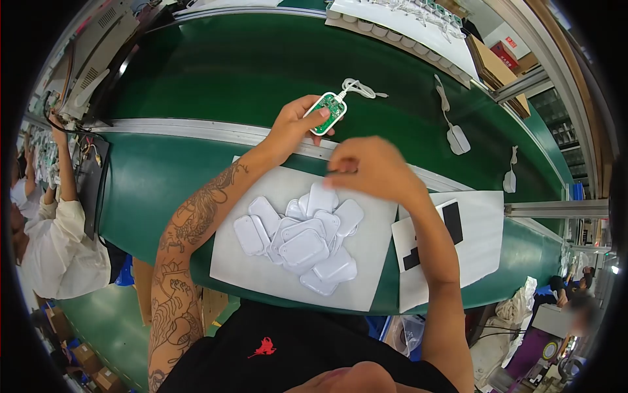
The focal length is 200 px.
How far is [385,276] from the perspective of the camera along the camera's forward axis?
383 mm

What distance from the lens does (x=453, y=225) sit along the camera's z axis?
15.83 inches

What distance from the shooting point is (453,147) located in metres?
0.415

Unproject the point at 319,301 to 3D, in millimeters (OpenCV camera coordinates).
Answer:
(4, 190, 369)

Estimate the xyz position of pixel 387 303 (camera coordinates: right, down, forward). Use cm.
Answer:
(15.2, 21.3, 38.6)

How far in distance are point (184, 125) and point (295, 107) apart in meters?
0.264

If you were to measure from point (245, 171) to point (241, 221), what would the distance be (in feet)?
0.321

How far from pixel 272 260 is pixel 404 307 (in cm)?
31.5

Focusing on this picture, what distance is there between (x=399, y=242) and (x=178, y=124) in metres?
0.550

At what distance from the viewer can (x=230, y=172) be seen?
0.963ft

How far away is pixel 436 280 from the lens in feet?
1.047

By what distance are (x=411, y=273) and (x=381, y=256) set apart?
0.095 metres

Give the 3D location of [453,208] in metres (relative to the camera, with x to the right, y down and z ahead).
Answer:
(0.326, 0.007, 0.402)

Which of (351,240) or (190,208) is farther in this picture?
(351,240)

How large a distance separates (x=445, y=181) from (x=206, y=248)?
0.550 metres

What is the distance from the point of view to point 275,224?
343mm

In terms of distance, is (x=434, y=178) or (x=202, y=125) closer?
(x=202, y=125)

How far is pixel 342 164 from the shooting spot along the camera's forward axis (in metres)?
0.326

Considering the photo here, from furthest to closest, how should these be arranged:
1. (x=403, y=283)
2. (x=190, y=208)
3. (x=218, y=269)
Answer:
(x=403, y=283) → (x=218, y=269) → (x=190, y=208)

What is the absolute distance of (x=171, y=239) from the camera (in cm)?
26.7

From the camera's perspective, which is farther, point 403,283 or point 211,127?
point 403,283

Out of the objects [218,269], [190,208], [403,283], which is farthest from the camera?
[403,283]

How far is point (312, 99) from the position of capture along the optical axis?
305 millimetres
